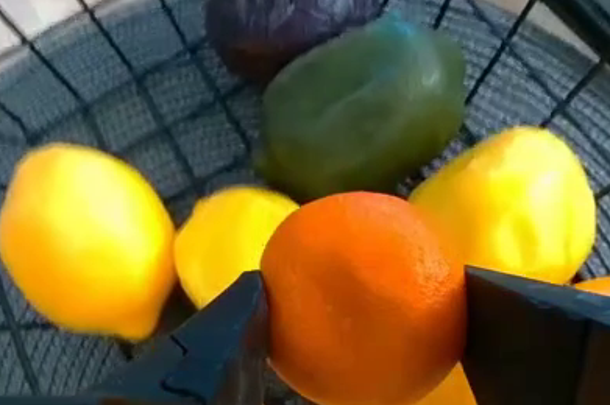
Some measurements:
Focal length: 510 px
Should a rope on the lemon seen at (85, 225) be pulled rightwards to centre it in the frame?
Yes

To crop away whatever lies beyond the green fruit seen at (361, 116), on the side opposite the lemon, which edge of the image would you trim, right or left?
Right

